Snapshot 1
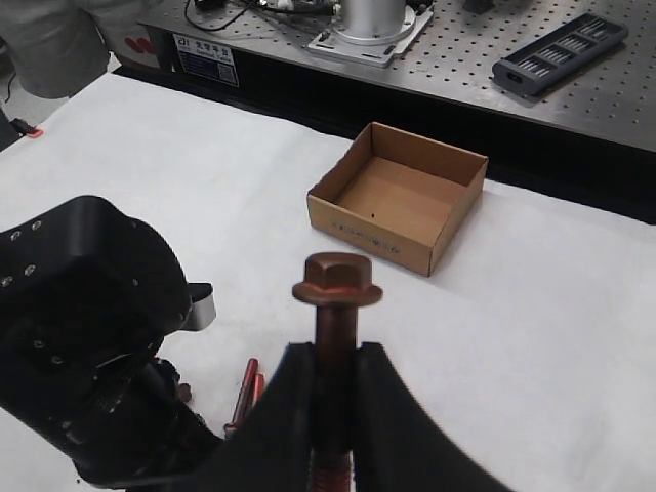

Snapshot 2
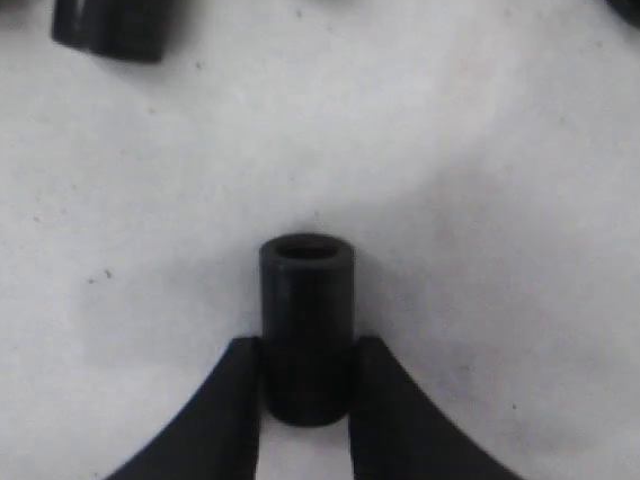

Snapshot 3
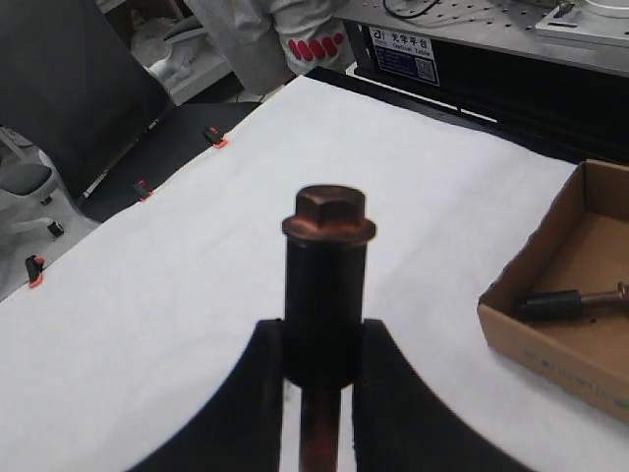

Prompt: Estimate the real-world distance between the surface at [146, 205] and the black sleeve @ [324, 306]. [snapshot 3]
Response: ~58.8 centimetres

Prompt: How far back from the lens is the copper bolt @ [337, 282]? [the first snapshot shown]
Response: Roughly 10.6 centimetres.

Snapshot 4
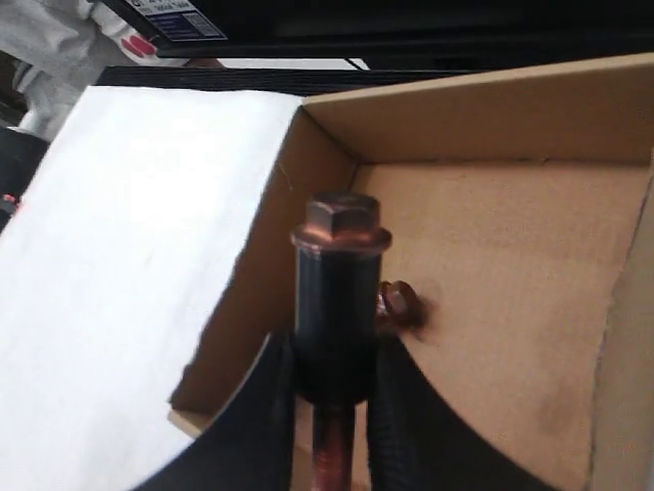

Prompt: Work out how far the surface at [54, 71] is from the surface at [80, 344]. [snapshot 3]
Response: My estimate is 99.3 centimetres.

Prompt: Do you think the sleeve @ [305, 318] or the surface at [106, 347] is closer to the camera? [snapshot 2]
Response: The sleeve @ [305, 318].

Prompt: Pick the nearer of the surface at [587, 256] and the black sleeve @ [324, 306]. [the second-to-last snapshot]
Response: The black sleeve @ [324, 306] is in front.

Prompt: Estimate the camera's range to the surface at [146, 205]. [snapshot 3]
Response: About 64.2 centimetres from the camera.

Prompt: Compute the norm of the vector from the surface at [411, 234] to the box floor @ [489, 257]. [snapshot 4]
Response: My estimate is 3.8 centimetres.

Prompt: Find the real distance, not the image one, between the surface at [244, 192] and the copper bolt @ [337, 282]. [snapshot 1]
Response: 53.4 centimetres or so.

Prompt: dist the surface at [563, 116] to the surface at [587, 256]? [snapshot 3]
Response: I'd say 18.1 centimetres.

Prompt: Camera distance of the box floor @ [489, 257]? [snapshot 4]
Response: It's roughly 19.8 centimetres from the lens.

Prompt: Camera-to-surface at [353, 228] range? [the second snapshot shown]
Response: Roughly 11.6 centimetres.

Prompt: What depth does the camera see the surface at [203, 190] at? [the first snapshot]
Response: Close to 63.5 centimetres.

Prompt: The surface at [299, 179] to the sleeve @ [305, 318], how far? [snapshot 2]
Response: Just about 2.8 centimetres.

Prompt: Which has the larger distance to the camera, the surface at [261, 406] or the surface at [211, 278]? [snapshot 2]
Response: Probably the surface at [211, 278].

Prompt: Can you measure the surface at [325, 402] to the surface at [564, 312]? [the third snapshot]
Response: I'd say 27.1 centimetres.

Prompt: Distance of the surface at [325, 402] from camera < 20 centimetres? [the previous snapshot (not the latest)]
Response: Yes.

